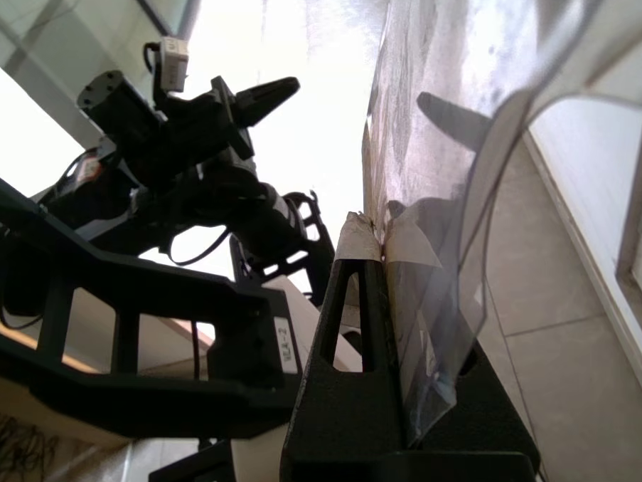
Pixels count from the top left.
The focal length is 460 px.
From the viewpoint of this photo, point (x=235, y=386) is 24.2 cm away.
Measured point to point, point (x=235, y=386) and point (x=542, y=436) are 117.8 cm apart.
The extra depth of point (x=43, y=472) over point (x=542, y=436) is 40.4 cm.
